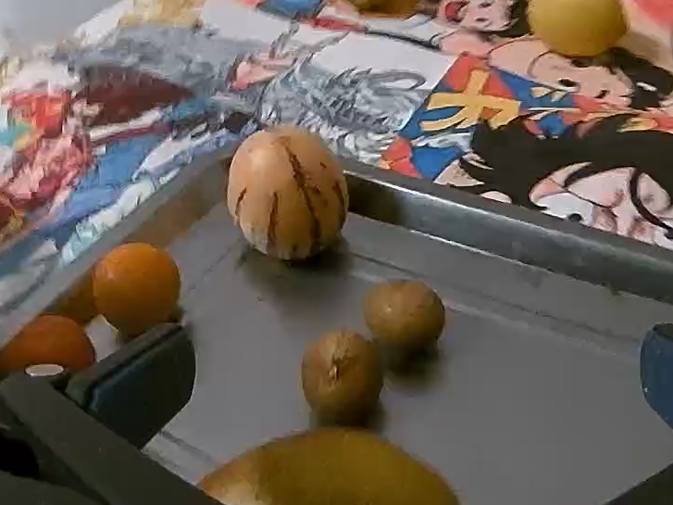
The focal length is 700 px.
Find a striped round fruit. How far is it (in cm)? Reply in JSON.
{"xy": [287, 195], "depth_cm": 26.2}
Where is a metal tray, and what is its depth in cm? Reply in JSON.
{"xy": [595, 258], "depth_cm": 27.3}
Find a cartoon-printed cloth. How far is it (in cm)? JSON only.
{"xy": [604, 165], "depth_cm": 33.7}
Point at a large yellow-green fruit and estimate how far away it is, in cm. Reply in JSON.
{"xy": [331, 471], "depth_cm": 14.6}
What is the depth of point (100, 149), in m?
0.333
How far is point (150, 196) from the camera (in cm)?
29.6
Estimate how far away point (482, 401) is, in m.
0.228
